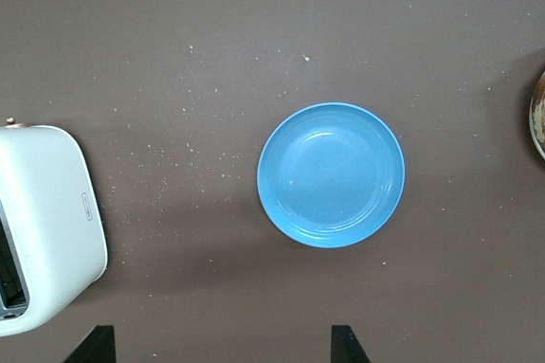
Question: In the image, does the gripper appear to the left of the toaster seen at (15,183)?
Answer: no

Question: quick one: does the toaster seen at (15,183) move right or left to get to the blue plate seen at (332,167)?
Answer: right

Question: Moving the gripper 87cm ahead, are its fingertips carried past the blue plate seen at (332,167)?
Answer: yes

